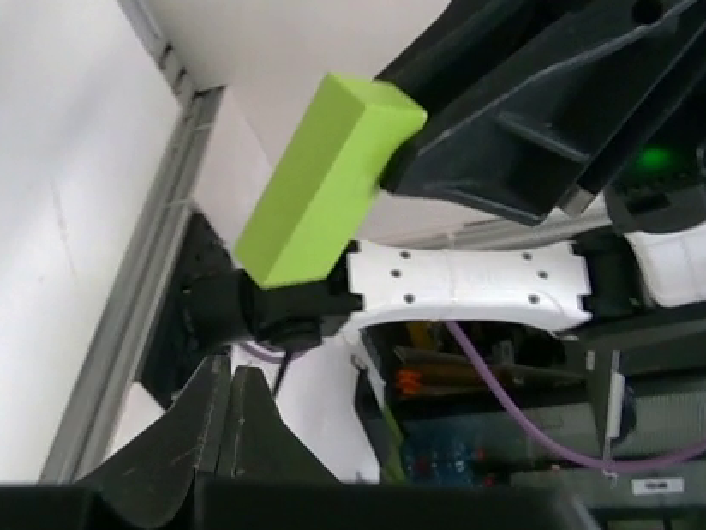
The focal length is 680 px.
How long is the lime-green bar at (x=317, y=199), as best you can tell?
55 mm
